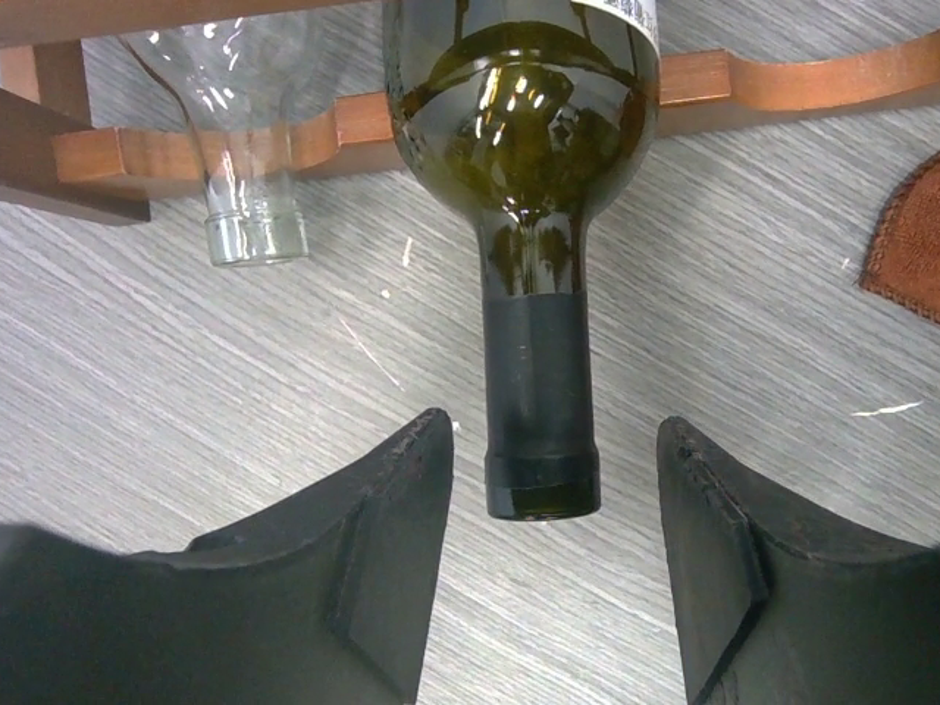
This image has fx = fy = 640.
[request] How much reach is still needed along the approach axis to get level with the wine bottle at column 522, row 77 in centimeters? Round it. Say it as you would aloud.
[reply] six centimetres
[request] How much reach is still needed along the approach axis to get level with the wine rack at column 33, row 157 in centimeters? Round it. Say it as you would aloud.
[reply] nine centimetres
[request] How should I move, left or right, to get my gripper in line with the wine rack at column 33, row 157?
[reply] left
